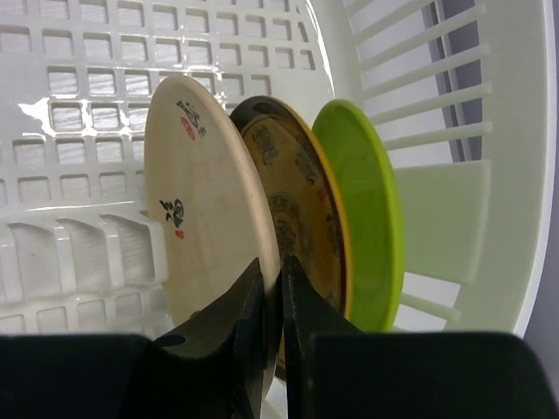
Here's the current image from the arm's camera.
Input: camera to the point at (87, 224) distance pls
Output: roughly 9.2 in
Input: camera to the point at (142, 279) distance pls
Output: roughly 9.5 in
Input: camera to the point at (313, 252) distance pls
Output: roughly 6.7 in
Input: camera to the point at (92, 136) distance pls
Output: roughly 9.5 in
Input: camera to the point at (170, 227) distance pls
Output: roughly 8.6 in
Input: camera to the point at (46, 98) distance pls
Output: roughly 9.1 in
